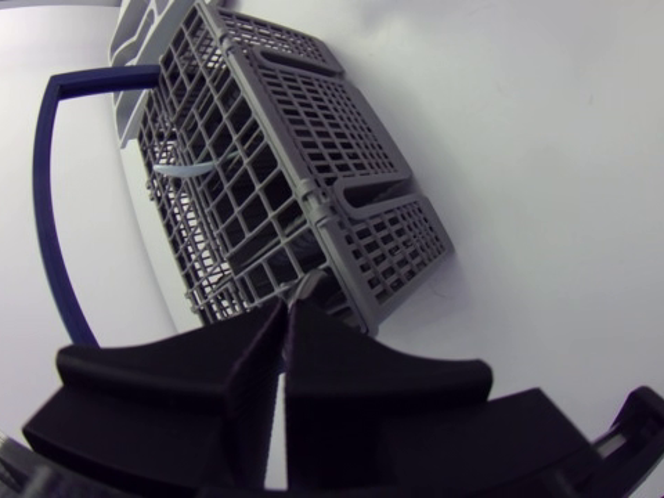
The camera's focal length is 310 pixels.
Operator: Between the spot at (451,323) and the spot at (518,305), what's the distance? [millimetres] Roughly is fine. Write numbers in words.
Robot: Fifty-four millimetres.
Operator: the spot at (98,285) further than 800 millimetres from cam
Robot: No.
Operator: Depth estimate for the spot at (343,340), please. [millimetres] Roughly is fine. Write numbers in words.
Robot: Sixty-seven millimetres.
Operator: The spot at (451,323) — depth? [millimetres] Roughly is fine. Write numbers in words.
Robot: Two hundred twenty-two millimetres.
Operator: What's the range from the camera to the spot at (469,404)? [millimetres] Roughly is fine. Write numbers in words.
Robot: Forty-three millimetres.
Operator: The spot at (343,340) to the spot at (309,79), how far? [millimetres] Roughly is fine. Write numbers in words.
Robot: One hundred sixty-four millimetres.
Operator: For this image, determine the depth of the spot at (103,96). [millimetres] Roughly is fine. Write numbers in words.
Robot: Six hundred forty-one millimetres.
